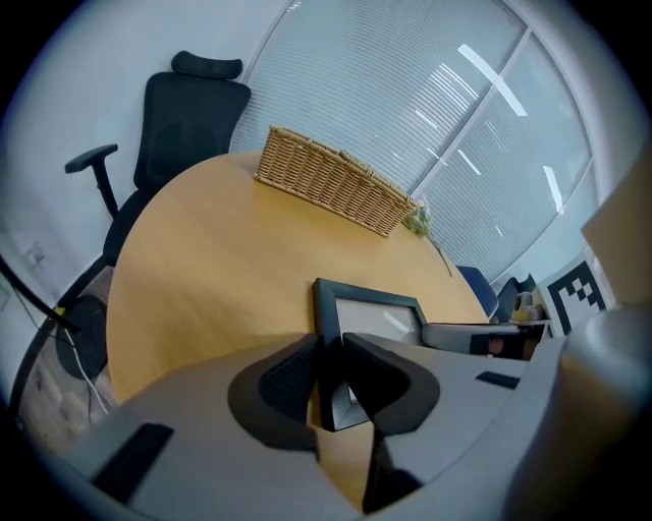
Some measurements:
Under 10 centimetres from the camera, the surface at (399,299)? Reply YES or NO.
NO

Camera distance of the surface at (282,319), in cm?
10.6 centimetres

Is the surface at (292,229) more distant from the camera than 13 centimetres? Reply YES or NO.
YES

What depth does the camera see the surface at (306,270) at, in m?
0.150 metres

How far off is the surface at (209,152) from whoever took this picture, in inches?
20.1 inches

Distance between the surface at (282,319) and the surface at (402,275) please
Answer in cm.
21.9 centimetres

